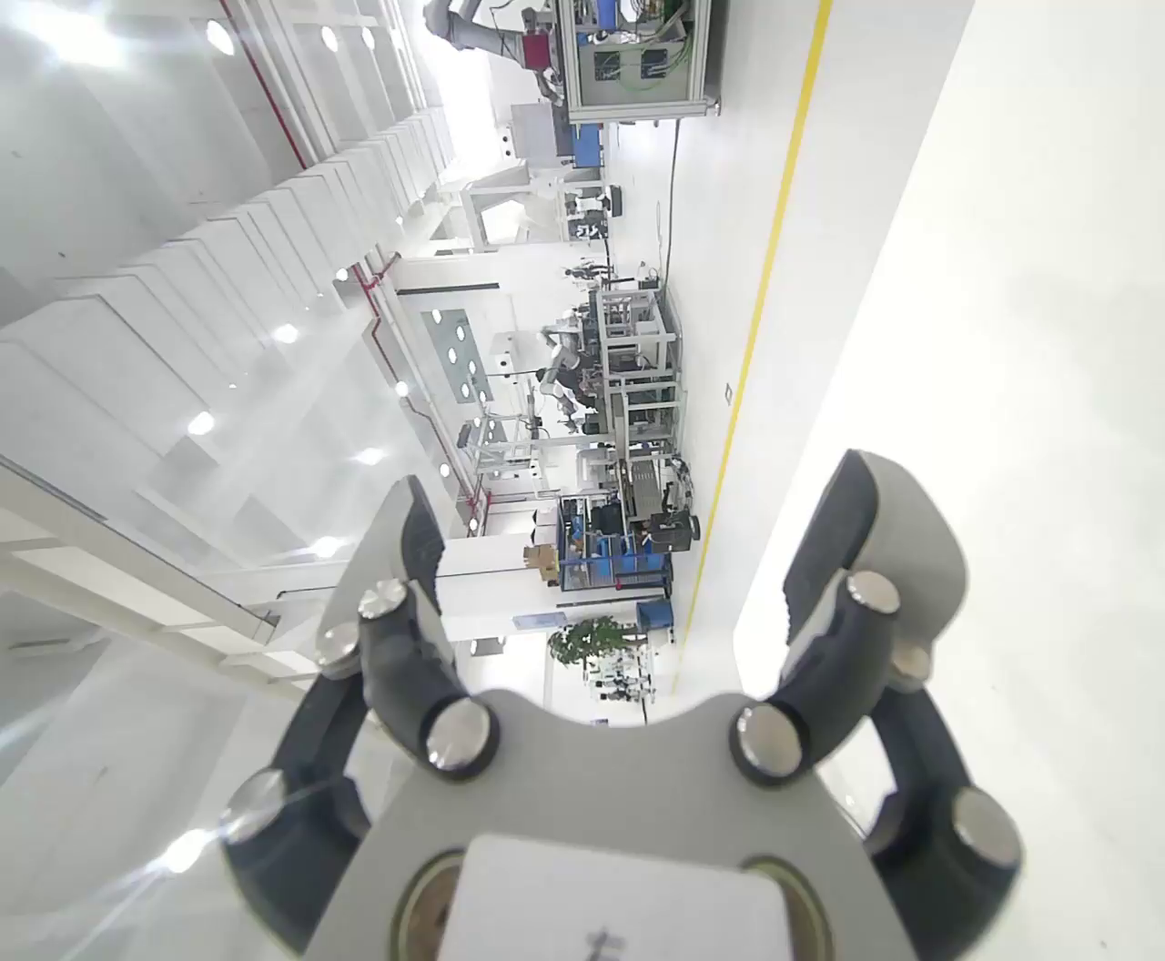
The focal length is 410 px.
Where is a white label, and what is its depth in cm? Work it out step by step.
Position in the image: (528, 899)
Edges: (455, 898), (782, 898)
Size in the image = 782 − 455 = 327 px
Real size ≈ 3.4 cm
Distance from the camera = focal length × real size / size in the image = 410 × 3.4 / 327 = 4.3 cm
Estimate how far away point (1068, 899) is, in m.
0.203
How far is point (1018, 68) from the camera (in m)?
0.192
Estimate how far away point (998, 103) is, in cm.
20.4
